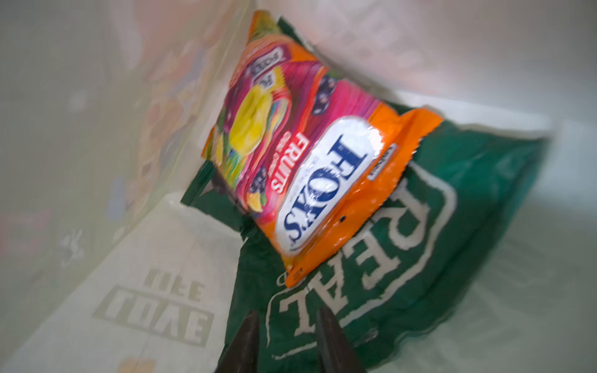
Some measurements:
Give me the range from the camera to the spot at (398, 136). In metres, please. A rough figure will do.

0.12 m.

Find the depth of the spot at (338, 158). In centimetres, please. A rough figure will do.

13 cm.

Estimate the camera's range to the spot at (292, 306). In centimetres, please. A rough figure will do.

14 cm.

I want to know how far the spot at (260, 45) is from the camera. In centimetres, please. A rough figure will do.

15 cm.

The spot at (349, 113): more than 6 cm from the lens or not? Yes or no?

Yes.

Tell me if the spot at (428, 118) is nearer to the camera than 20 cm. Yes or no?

Yes.

